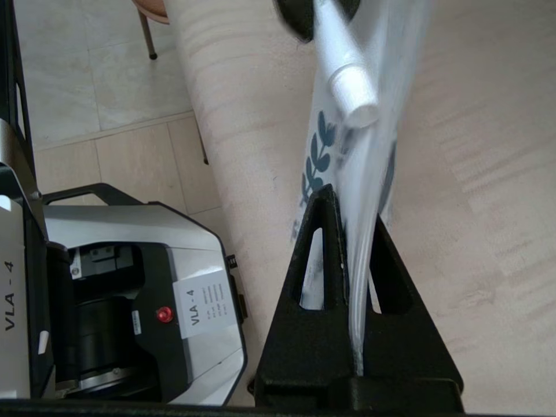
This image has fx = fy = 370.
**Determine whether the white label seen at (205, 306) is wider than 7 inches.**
No

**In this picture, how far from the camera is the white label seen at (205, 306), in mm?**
Somewhere near 687 millimetres.

